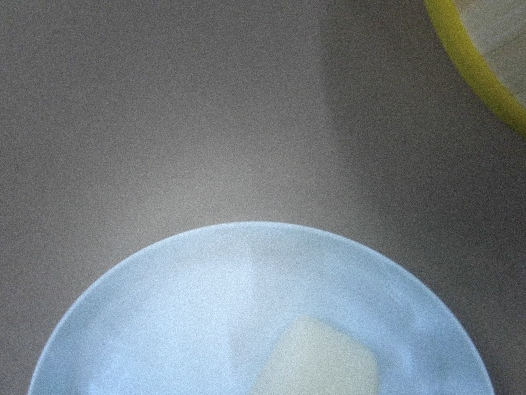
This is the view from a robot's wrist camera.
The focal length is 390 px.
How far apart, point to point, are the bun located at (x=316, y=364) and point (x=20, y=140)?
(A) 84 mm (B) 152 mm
B
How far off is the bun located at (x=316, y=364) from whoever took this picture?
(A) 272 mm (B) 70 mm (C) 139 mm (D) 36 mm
C
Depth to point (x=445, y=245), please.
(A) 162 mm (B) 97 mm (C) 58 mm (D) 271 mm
A
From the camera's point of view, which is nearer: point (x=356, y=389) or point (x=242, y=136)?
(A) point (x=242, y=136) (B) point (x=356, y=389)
B
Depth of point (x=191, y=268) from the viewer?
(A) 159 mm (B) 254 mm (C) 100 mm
A
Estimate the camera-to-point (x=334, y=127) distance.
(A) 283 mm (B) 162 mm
B
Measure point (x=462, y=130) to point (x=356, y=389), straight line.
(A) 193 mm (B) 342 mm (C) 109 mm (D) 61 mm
C
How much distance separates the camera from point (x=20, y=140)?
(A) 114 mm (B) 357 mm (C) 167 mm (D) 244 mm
C
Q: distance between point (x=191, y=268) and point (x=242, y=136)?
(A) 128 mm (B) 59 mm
B
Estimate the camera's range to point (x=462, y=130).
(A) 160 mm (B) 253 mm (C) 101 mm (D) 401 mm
A
